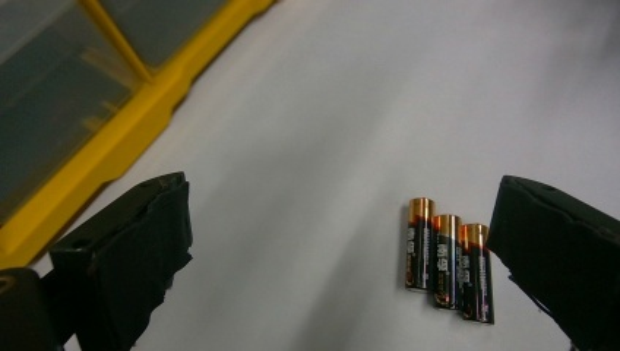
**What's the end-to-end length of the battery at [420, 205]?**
Roughly 49 mm.

